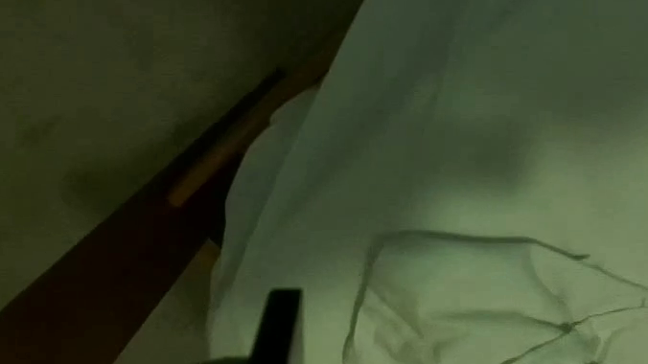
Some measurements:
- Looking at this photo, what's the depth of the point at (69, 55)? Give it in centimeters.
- approximately 120.5 centimeters
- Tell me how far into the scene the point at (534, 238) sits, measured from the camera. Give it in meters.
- approximately 0.392 meters
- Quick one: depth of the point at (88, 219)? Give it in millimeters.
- approximately 1308 millimeters
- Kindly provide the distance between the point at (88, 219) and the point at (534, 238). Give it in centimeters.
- approximately 106.8 centimeters
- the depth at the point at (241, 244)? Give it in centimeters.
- approximately 49.5 centimeters
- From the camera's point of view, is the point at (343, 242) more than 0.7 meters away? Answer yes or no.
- no
